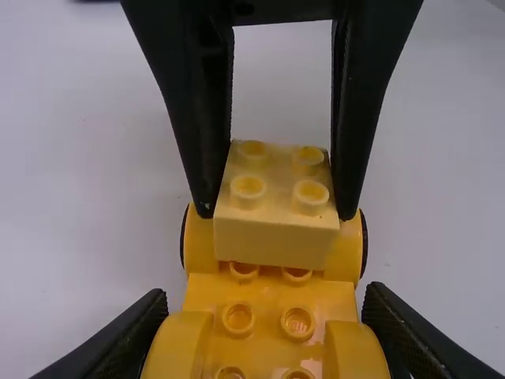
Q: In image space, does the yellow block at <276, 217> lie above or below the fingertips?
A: Above
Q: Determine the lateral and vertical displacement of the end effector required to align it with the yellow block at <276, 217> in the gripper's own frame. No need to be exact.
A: Right by 0 cm; up by 3 cm
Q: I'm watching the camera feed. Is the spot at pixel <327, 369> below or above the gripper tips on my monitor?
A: Below
